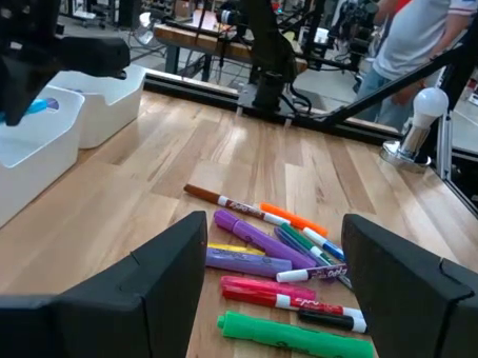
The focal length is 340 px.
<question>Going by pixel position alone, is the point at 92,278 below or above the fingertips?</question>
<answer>Below</answer>
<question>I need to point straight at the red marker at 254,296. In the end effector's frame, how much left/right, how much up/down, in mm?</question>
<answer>8 mm left, 142 mm down</answer>
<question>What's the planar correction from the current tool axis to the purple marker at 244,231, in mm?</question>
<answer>17 mm left, 127 mm down</answer>
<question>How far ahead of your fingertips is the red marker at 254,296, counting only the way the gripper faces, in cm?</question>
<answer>Around 13.8 cm</answer>
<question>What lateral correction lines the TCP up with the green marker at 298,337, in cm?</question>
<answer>2.5 cm right</answer>
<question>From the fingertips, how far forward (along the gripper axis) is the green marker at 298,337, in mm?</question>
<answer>Around 101 mm</answer>
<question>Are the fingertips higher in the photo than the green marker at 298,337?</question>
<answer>Yes</answer>
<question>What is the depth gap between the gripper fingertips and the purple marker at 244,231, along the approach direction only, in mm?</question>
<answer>Around 221 mm</answer>
